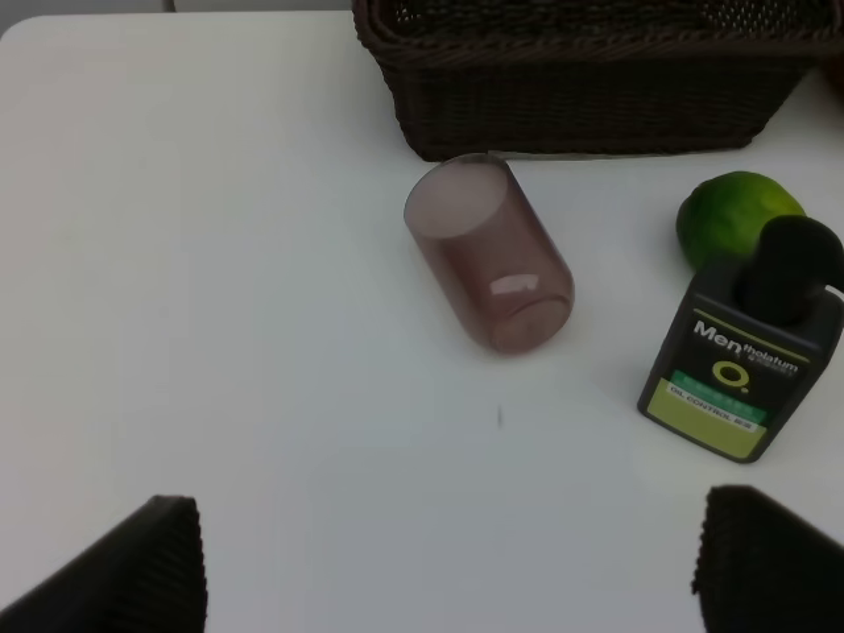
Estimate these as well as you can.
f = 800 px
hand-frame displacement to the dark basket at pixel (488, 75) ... 0.033 meters right, 0.025 meters up, 0.379 meters forward
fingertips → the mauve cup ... 0.286 meters
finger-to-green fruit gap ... 0.367 meters
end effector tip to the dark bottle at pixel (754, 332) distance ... 0.245 meters
